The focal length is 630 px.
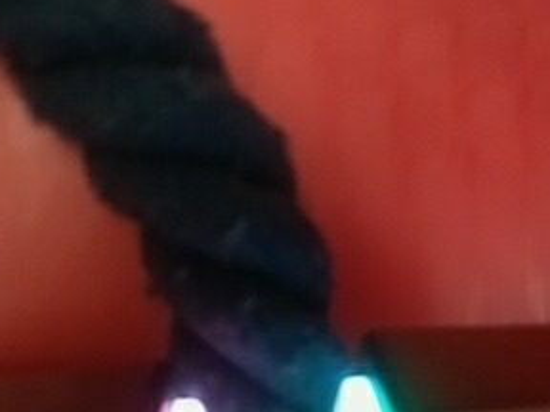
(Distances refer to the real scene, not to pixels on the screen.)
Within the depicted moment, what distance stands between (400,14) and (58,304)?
0.057 metres

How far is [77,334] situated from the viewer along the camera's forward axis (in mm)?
75

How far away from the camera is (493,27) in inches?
3.36

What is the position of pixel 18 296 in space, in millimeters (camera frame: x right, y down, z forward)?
(-31, 11, 74)

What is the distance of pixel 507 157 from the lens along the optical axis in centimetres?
8.6

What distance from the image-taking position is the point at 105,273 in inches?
2.98

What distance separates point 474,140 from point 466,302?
0.022 meters

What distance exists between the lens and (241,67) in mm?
79

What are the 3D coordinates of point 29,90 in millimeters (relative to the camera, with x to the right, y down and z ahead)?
(-28, -13, 72)

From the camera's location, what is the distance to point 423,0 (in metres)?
0.083

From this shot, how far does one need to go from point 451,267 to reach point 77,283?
0.049 metres

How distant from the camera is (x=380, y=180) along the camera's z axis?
0.083 metres

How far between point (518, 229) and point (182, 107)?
1.94 inches

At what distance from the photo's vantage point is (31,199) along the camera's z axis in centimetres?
7.5

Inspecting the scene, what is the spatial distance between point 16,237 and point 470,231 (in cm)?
5.8

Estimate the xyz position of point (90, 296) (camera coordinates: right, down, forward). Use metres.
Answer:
(-0.022, 0.011, 0.076)

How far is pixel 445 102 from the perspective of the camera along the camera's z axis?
8.5 centimetres

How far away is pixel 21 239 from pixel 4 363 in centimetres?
1.5
